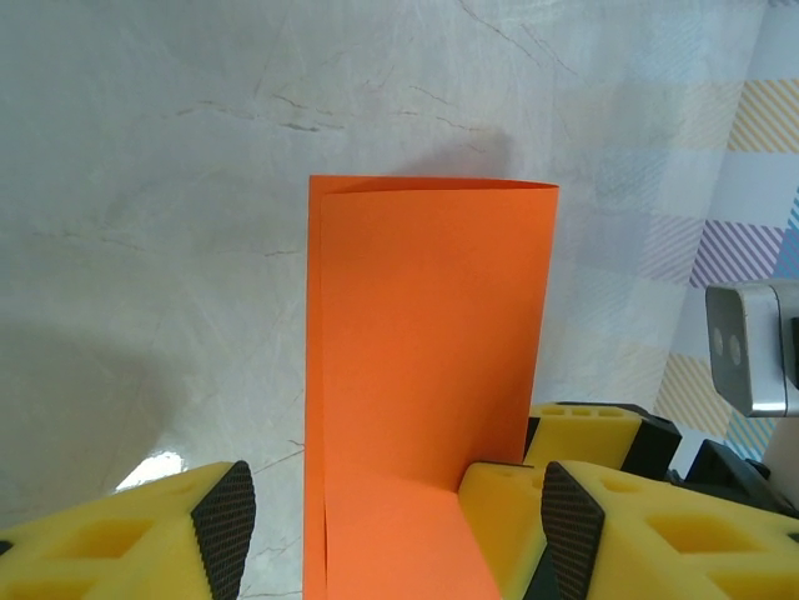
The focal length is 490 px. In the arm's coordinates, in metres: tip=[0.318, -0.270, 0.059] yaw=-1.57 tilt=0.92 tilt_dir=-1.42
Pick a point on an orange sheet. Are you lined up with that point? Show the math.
Orange sheet: pixel (428, 268)
Spot straight below the gripper: (263, 418)
Error right in the image ≈ 0.050 m
Error up in the image ≈ 0.028 m
Image right, in the arm's axes = (cos(yaw), sin(yaw)) = (cos(-1.57), sin(-1.57)) = (0.001, -1.000)
Image up, in the arm's axes = (-sin(yaw), cos(yaw)) = (1.000, 0.001)
Move = error right * image right + error up * image up = 0.050 * (0.001, -1.000) + 0.028 * (1.000, 0.001) = (0.028, -0.050) m
Target = tip + move = (0.318, -0.270) + (0.028, -0.050) = (0.346, -0.320) m
Length of the move = sqrt(0.028^2 + (-0.050)^2) = 0.057 m
Lined up (within 0.02 m)? 0.057 >= 0.02, so no
